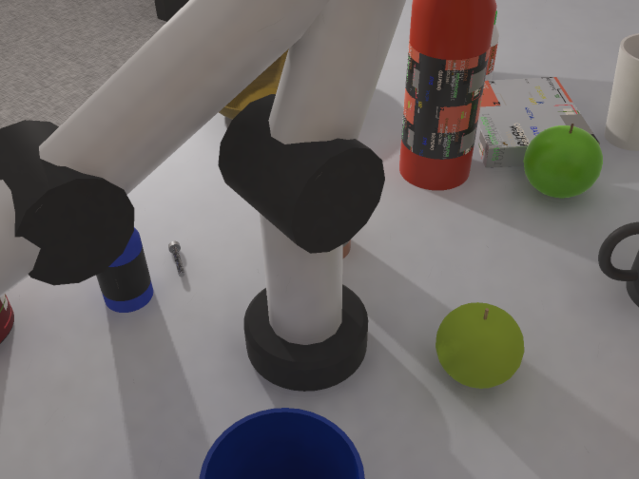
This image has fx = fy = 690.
Q1. The box @ 521,117 and pixel 345,294: which is further from the camera?
A1. box @ 521,117

Q2. Pixel 358,456 or the bolt @ 175,250, which one's closer?
A2. pixel 358,456

Q3. Distance of pixel 603,86 from the lens? (in millimetres) Leave out the unit.
A3. 886

Q4. Which object, pixel 154,157 or pixel 325,375, has more distance to the camera?
A4. pixel 325,375

Q5. What's the depth of pixel 272,67 in this frame? (in millimetres) Leave out the unit.
A5. 905

Q6. How far is pixel 280,372 from where the picture was taken? (in millimetres) Leave out the unit.
A6. 531

Q7. How distant is the box @ 521,117 from pixel 325,375? (in millimetres) Leave out the unit.
A7. 417

Q8. Kindly provide the distance between pixel 603,86 and the bolt @ 175,250. (in millimetres) Leave out the unit.
A8. 581

